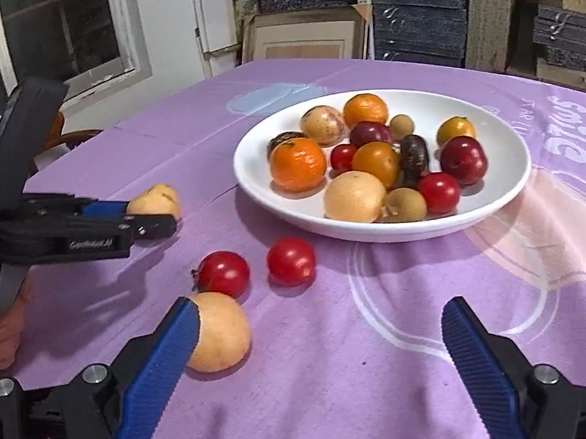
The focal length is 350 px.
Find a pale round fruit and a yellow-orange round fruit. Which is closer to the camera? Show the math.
Pale round fruit: at (222, 345), depth ≈ 16.1 cm
Yellow-orange round fruit: at (366, 106), depth ≈ 34.1 cm
Comparison: 16.1 < 34.1
Closer to the camera: pale round fruit
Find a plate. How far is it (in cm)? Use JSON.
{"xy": [506, 150], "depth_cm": 28.0}
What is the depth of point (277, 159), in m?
0.274
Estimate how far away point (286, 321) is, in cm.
19.7
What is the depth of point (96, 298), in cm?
22.0
